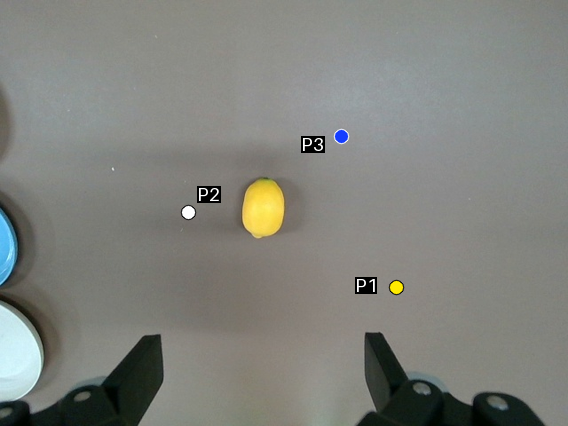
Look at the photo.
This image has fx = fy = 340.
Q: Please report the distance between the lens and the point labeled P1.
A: 567 mm, roughly.
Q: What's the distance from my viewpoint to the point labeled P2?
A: The point labeled P2 sits about 556 mm away.
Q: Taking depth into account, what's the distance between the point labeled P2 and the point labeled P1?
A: Straight line: 362 mm.
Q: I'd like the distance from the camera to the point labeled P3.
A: Around 510 mm.
